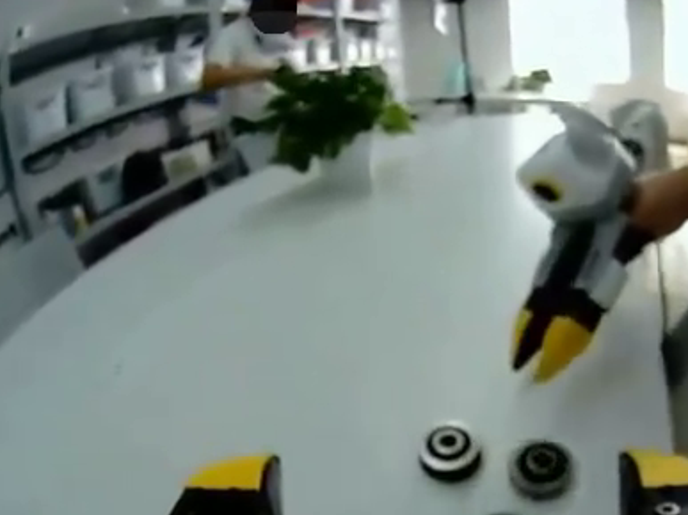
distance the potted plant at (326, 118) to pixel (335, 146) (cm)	6.6
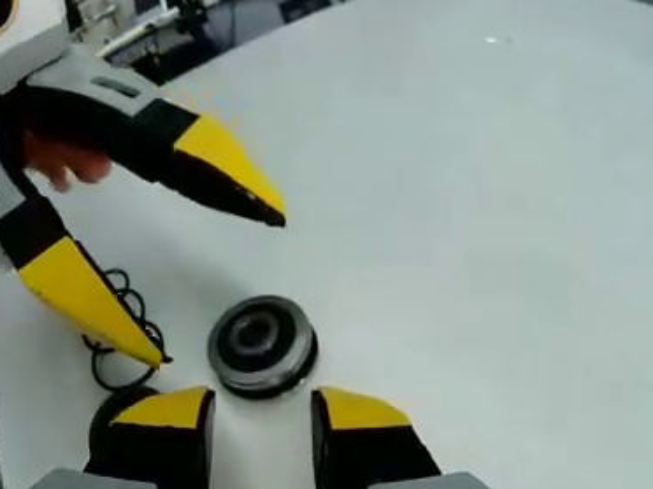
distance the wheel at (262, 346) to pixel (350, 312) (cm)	4.4
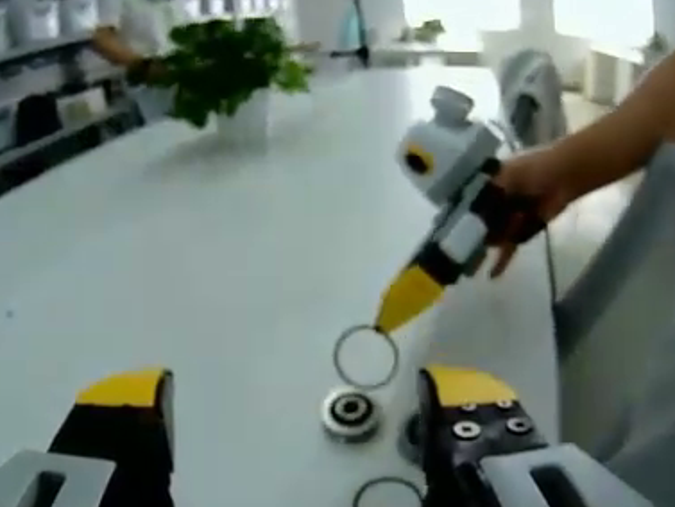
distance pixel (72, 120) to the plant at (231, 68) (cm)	191.5
